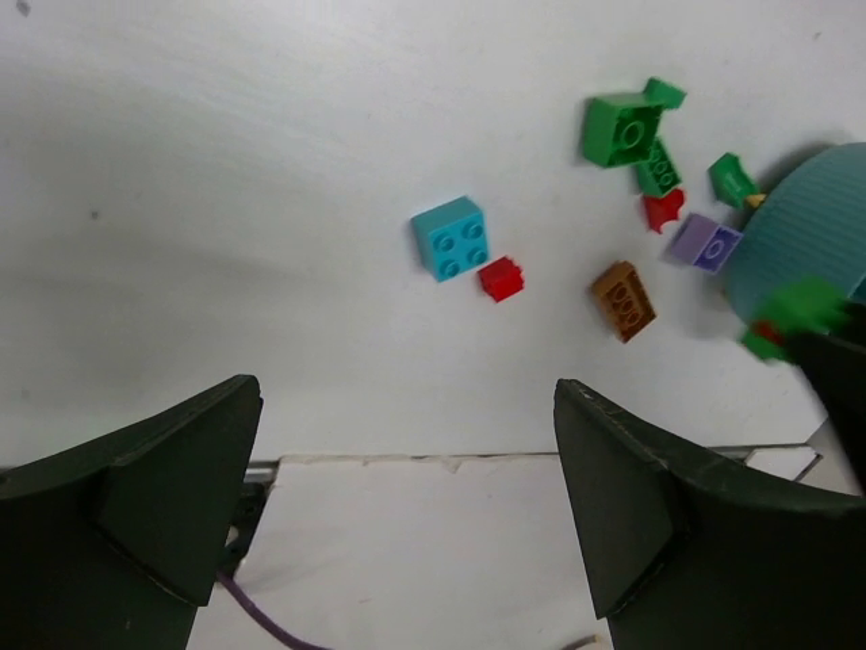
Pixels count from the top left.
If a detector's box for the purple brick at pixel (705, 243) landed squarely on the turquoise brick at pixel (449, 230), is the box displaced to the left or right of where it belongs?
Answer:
left
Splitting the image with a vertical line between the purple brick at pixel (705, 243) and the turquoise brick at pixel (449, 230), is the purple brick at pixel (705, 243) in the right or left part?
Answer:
right
